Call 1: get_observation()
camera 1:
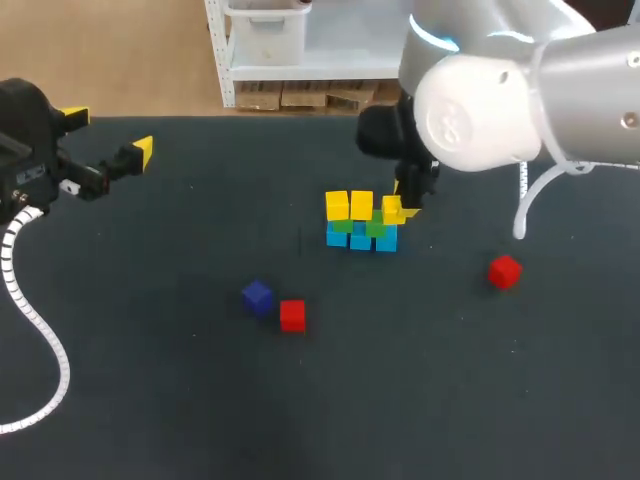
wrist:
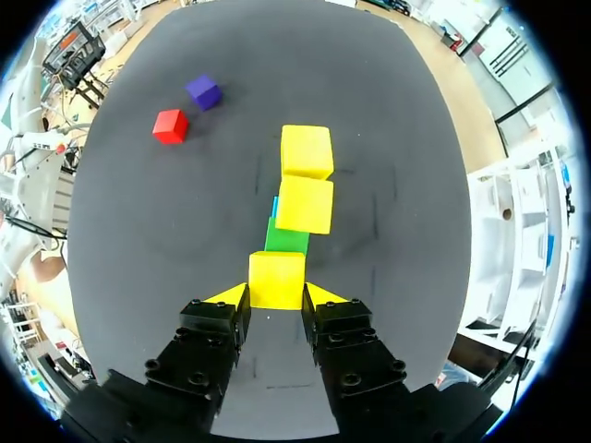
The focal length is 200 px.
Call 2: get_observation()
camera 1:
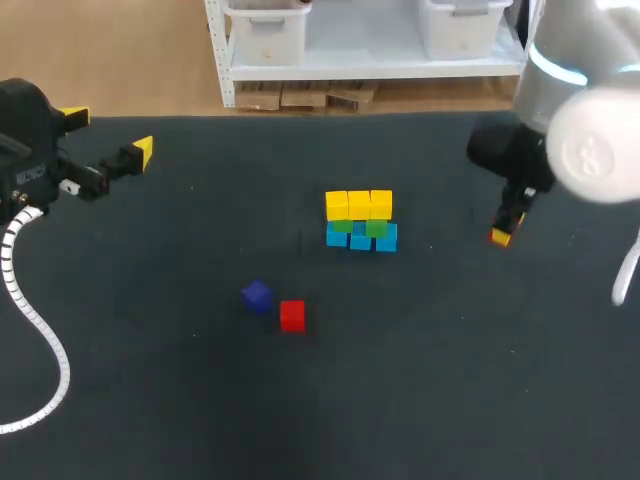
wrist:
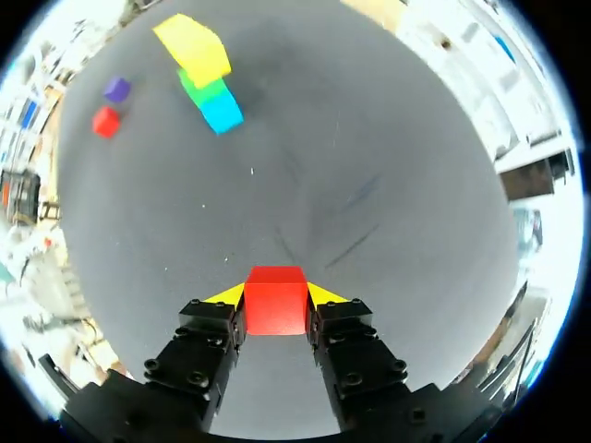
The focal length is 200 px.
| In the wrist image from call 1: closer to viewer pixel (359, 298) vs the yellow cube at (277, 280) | the yellow cube at (277, 280) |
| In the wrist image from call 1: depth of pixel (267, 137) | 21 centimeters |
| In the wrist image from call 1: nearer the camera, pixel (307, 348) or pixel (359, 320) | pixel (359, 320) |
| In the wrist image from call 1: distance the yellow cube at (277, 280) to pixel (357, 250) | 13 centimeters |
